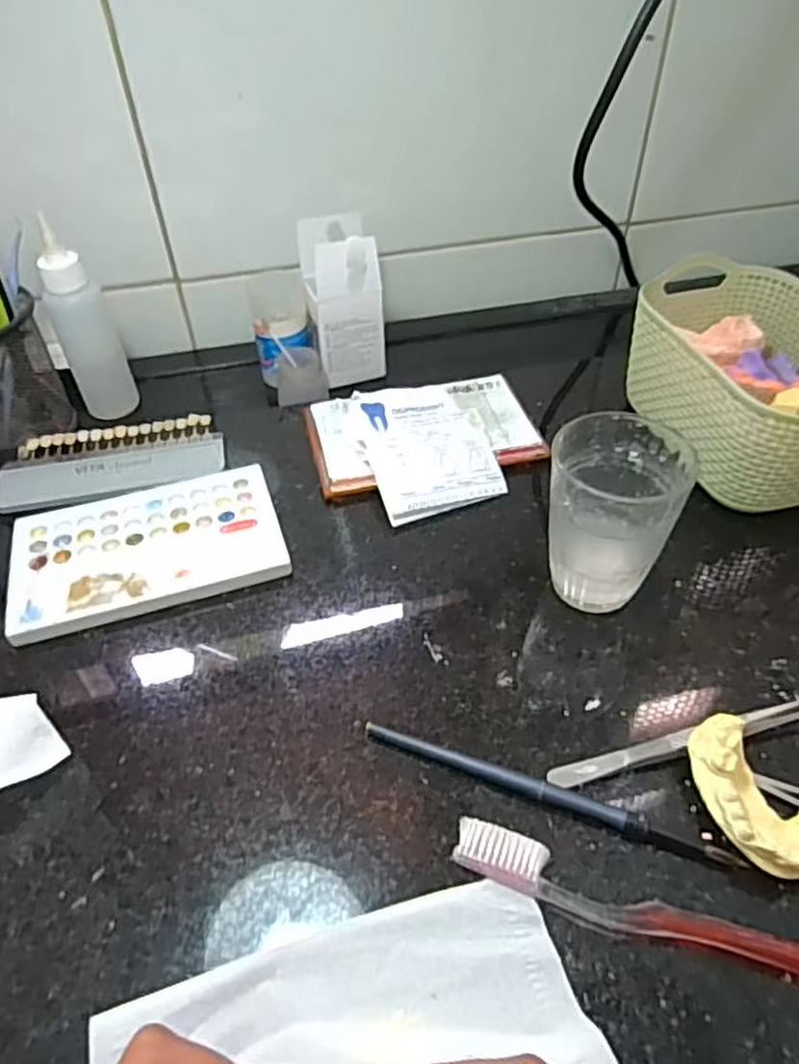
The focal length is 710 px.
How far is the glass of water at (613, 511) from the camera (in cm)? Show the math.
Opposite edges: (609, 410), (609, 614)
True size across the view ≈ 10.8 cm
Size in pixels = 614 − 410 = 204 px
Depth = focal length × true size ÷ size in pixels = 710 × 10.8 ÷ 204 = 37.6 cm
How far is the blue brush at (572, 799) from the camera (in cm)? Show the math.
Opposite edges: (365, 725), (745, 869)
True size across the view ≈ 18.1 cm
Size in pixels = √((745 − 365)² + (869 − 725)²) = 406 px
Depth = focal length × true size ÷ size in pixels = 710 × 18.1 ÷ 406 = 31.7 cm
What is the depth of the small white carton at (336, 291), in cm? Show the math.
Opposite edges: (331, 215), (361, 384)
True size across the view ≈ 13.4 cm
Size in pixels = √((361 − 331)² + (384 − 215)²) = 172 px
Depth = focal length × true size ÷ size in pixels = 710 × 13.4 ÷ 172 = 55.3 cm
